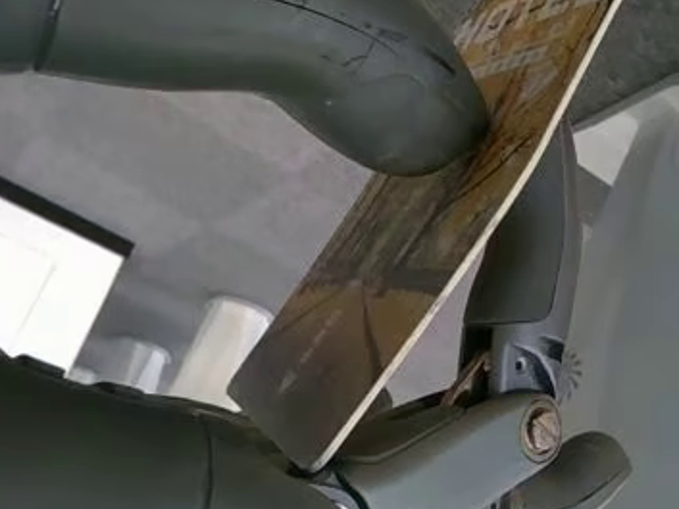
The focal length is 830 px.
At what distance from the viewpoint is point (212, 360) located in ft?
9.15

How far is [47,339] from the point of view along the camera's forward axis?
261.0 centimetres

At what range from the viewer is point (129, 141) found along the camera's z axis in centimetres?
211.2

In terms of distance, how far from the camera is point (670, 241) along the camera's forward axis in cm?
128.4

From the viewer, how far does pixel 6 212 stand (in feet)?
8.51

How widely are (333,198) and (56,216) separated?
102.3 cm

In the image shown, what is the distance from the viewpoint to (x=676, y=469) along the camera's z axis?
1.18 m

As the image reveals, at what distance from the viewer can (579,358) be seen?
1.23 m

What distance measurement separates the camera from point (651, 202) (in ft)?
4.22

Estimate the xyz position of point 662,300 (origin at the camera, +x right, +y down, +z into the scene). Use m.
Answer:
(0.509, 0.073, 1.248)

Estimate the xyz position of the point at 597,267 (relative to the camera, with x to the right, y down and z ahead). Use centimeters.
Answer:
(41.8, 2.2, 129.6)

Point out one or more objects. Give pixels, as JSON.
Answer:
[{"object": "room key card", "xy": [466, 183]}]
